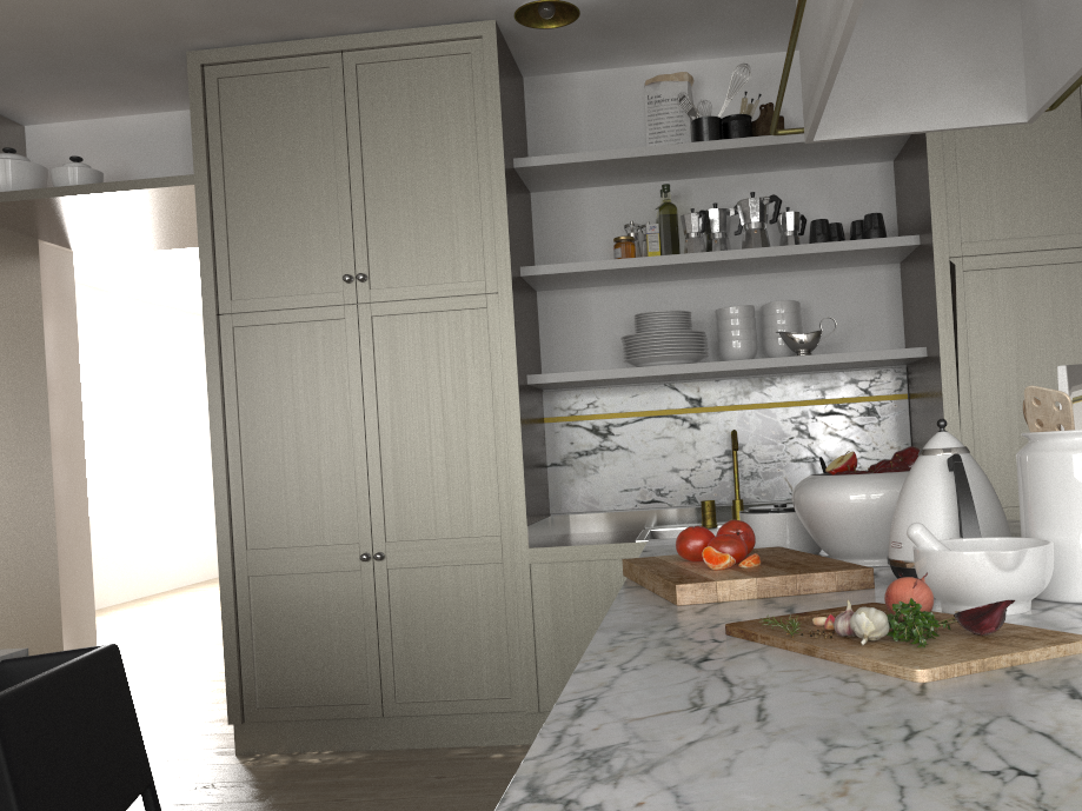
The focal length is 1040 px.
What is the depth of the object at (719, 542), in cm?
166.4
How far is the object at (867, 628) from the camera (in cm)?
104.0
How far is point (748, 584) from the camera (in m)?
1.643
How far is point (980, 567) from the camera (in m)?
1.206
